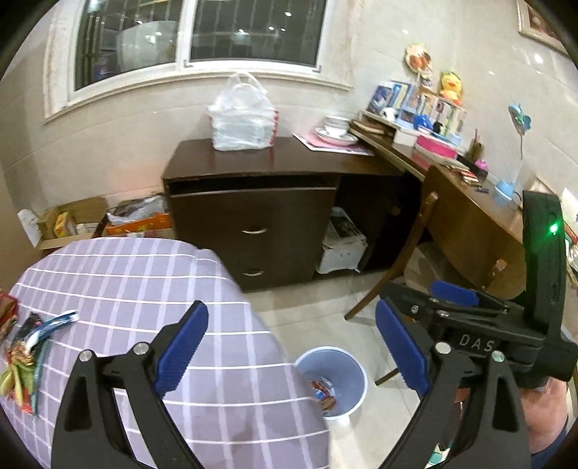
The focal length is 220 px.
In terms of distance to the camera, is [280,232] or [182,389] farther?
[280,232]

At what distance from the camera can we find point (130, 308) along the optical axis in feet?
0.666

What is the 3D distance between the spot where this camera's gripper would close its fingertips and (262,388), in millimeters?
113

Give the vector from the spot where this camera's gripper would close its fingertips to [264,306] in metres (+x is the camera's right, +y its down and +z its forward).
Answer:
(-0.127, 0.277, 0.887)

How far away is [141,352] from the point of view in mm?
62

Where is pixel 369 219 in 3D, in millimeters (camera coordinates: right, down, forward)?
(393, -106, 1062)

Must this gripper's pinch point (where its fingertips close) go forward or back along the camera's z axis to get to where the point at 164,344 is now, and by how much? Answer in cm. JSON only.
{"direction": "back", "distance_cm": 6.1}

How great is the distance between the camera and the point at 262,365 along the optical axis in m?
0.190

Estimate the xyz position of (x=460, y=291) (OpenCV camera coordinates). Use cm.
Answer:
(16.7, 5.0, 16.9)

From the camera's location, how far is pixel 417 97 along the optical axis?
829 mm

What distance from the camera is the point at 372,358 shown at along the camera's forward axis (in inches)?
33.80

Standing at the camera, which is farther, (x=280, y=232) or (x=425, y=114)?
(x=425, y=114)

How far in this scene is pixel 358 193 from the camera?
1.131 m

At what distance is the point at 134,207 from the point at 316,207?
0.803 meters

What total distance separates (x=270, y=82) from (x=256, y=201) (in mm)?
589

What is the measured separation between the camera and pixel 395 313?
0.090 meters

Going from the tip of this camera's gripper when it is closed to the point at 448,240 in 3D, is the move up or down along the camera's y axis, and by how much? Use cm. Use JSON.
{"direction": "up", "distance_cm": 3.7}

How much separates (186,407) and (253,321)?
0.388ft

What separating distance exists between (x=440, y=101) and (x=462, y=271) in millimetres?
1036

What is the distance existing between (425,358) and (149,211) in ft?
3.343

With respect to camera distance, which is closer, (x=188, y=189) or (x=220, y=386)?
(x=220, y=386)

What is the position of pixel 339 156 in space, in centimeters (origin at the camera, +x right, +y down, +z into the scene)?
(19.7, -34.5, 84.5)

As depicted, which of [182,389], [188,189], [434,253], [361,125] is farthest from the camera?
[361,125]

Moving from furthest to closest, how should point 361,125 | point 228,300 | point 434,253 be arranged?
point 361,125, point 434,253, point 228,300

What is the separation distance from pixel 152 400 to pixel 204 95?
1.030 metres

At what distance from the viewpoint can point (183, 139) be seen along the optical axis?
2.798 ft

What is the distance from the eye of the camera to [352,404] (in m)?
0.545
